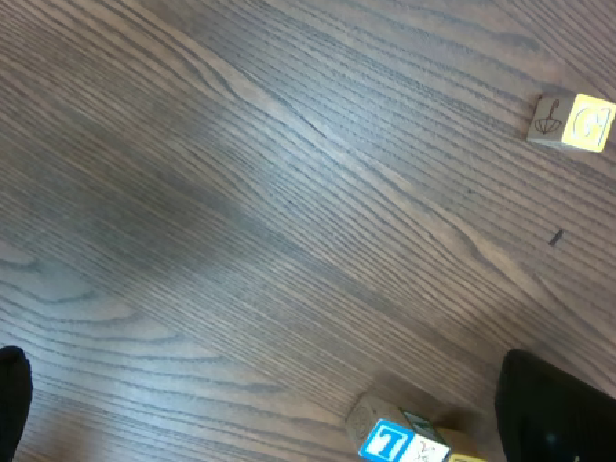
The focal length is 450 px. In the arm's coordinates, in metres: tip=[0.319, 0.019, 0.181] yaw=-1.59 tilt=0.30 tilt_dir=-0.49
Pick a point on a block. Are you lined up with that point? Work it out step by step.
Block: at (569, 126)
Going straight down, the gripper lands at: (215, 212)
Error right in the image: about 0.212 m
Error up in the image: about 0.054 m
Image right, in the arm's axes = (cos(yaw), sin(yaw)) = (cos(-1.59), sin(-1.59)) = (-0.019, -1.000)
Image up, in the arm's axes = (-sin(yaw), cos(yaw)) = (1.000, -0.019)
Move = error right * image right + error up * image up = 0.212 * (-0.019, -1.000) + 0.054 * (1.000, -0.019) = (0.050, -0.213) m
Goal = tip + move = (0.319, 0.019) + (0.050, -0.213) = (0.369, -0.194) m
Distance to move = sqrt(0.050^2 + (-0.213)^2) = 0.219 m
Lined up (within 0.02 m)? 0.219 >= 0.02, so no
